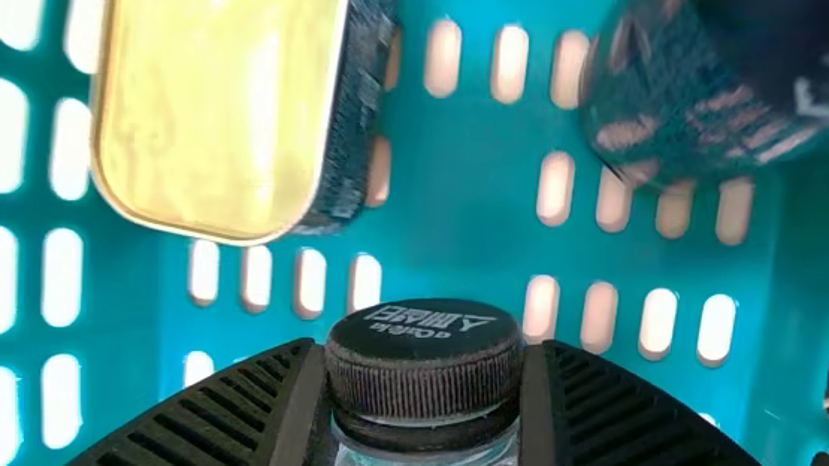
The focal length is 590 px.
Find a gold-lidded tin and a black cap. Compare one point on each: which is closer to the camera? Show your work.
Gold-lidded tin: pixel (223, 81), depth ≈ 13.1 cm
Black cap: pixel (426, 360), depth ≈ 10.6 cm
Comparison: 10.6 < 13.1
Closer: black cap
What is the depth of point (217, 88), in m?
0.131
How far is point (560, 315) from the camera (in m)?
0.181
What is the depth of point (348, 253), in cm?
18.4
